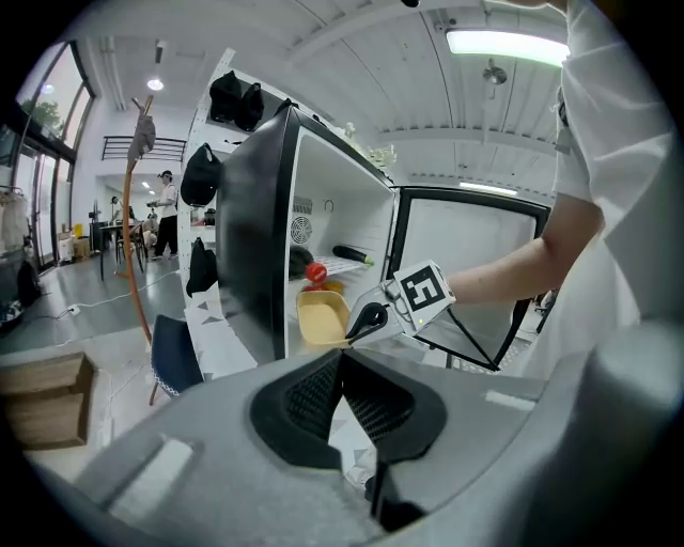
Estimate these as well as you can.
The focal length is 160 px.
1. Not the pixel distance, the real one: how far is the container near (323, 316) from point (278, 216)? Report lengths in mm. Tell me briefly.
About 250mm, straight-line.
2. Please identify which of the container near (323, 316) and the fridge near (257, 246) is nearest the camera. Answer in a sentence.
Pretty sure it's the fridge.
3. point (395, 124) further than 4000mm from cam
No.
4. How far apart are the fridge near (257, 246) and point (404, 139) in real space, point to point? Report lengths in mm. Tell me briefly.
About 3113mm, straight-line.
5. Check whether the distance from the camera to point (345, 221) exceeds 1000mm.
No.
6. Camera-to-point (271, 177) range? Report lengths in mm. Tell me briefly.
Looks like 181mm.
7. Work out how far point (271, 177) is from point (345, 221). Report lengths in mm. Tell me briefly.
roughly 407mm
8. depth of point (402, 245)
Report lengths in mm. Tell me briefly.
About 462mm from the camera.
